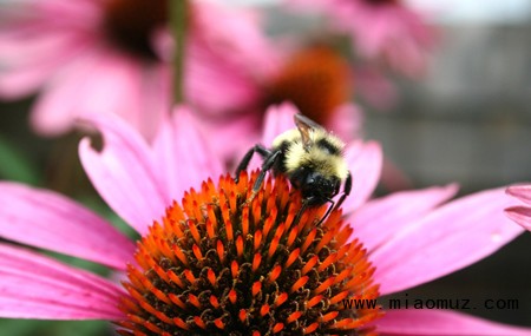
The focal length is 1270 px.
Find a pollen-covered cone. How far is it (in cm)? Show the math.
Position in the image: (248, 268)
Endpoints: (128, 268), (373, 268)
Size in the image = 373 - 128 = 245 px
Real size ~ 3.2 cm
Depth = focal length * real size / size in the image = 1270 * 3.2 / 245 = 16.6 cm
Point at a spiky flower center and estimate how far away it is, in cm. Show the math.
Position in the image: (313, 83)
Endpoints: (266, 97), (349, 71)
Size in the image = sqrt((349 - 266)**2 + (97 - 71)**2) = 87 px
Real size ~ 2.1 cm
Depth = focal length * real size / size in the image = 1270 * 2.1 / 87 = 30.7 cm
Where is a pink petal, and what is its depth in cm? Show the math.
Position in the image: (445, 241)
Endpoints: (374, 277), (509, 204)
Size in the image = sqrt((509 - 374)**2 + (277 - 204)**2) = 153 px
Real size ~ 2.1 cm
Depth = focal length * real size / size in the image = 1270 * 2.1 / 153 = 17.4 cm
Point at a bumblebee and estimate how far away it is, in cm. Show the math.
Position in the image: (306, 163)
Endpoints: (256, 144), (351, 183)
Size in the image = sqrt((351 - 256)**2 + (183 - 144)**2) = 103 px
Real size ~ 1.3 cm
Depth = focal length * real size / size in the image = 1270 * 1.3 / 103 = 16.0 cm
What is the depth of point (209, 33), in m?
0.283
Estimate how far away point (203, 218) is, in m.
0.167
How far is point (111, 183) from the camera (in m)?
0.179
